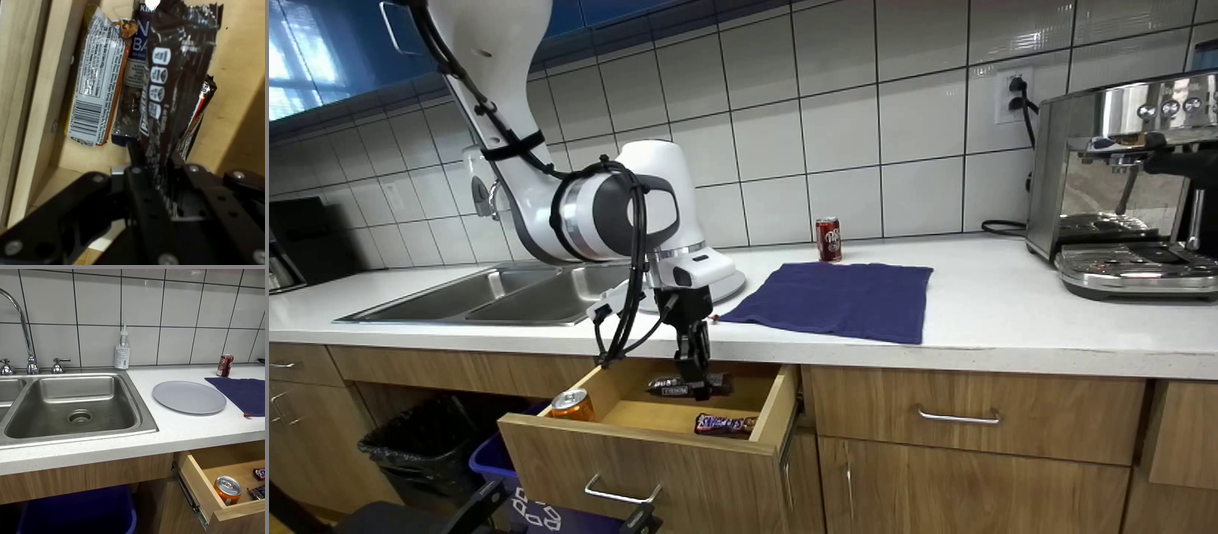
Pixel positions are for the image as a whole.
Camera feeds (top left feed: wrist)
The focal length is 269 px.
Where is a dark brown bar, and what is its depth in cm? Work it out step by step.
Location: (176, 81)
Edge pixels: (144, 83), (200, 92)
Size in pixels = √((200 − 144)² + (92 − 83)²) = 57 px
Physical size ≈ 2.4 cm
Depth = focal length × physical size ÷ size in pixels = 269 × 2.4 ÷ 57 = 11.3 cm
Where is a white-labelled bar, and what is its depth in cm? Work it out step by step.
Location: (96, 81)
Edge pixels: (83, 144), (112, 20)
Size in pixels = √((112 − 83)² + (144 − 20)²) = 127 px
Physical size ≈ 11.5 cm
Depth = focal length × physical size ÷ size in pixels = 269 × 11.5 ÷ 127 = 24.4 cm
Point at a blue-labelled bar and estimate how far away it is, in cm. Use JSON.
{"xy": [133, 68], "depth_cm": 23.8}
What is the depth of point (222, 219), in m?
0.085
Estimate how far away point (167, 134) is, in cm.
12.8
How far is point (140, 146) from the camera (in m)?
0.149
